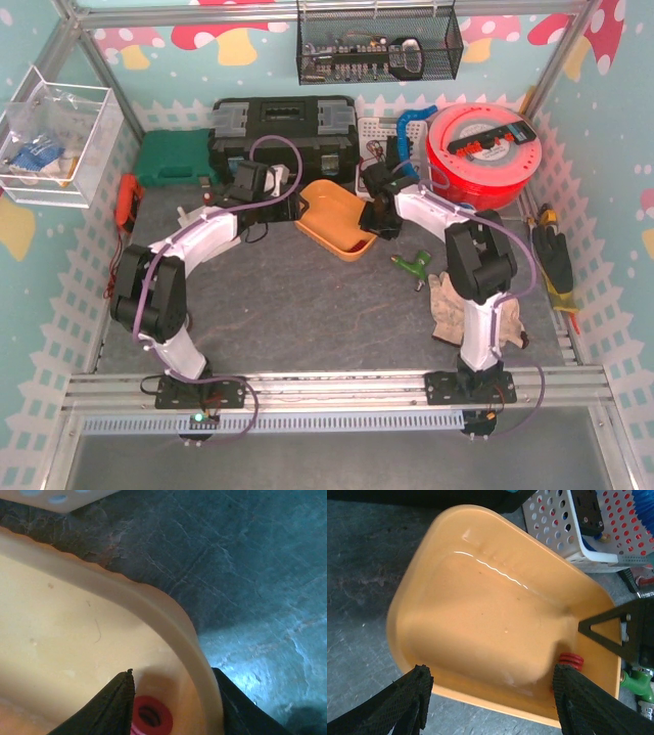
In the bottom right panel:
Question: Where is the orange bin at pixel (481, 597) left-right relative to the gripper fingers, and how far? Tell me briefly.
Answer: 17 millimeters left, roughly.

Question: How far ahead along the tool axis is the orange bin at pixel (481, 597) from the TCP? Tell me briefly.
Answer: I'd say 146 millimeters.

